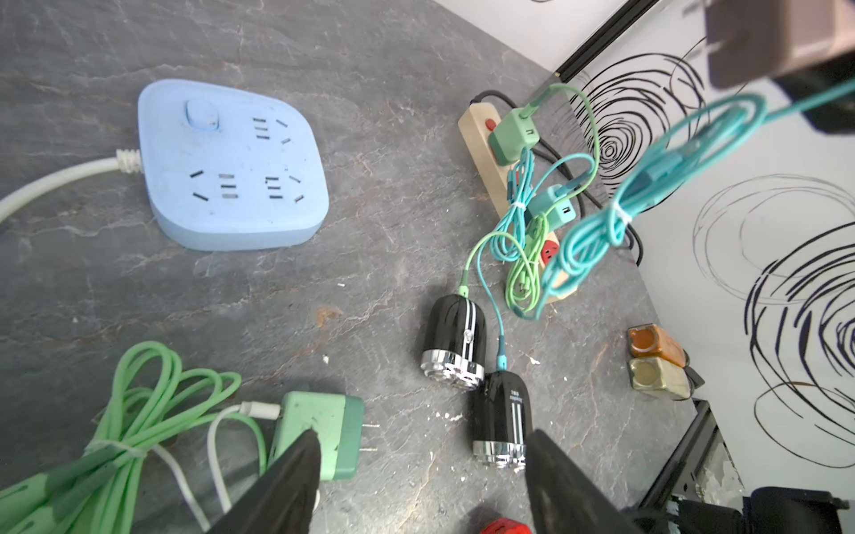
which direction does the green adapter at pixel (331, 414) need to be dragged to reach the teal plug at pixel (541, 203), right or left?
right
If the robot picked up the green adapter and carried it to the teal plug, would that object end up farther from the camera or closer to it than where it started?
farther
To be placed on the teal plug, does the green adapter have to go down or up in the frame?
up
